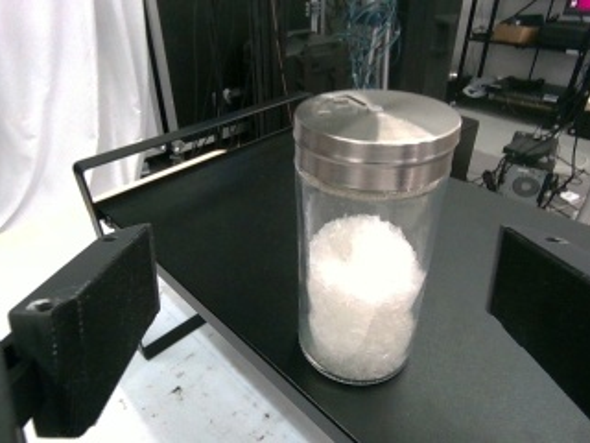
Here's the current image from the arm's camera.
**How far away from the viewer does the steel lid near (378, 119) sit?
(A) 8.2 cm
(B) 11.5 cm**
(B)

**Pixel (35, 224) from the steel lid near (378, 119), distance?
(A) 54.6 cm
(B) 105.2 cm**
(A)

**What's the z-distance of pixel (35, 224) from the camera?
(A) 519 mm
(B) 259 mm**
(A)

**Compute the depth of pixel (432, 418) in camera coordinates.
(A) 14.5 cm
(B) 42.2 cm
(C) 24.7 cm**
(A)

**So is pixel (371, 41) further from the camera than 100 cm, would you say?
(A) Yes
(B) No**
(A)

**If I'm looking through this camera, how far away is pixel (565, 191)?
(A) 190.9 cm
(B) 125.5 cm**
(A)

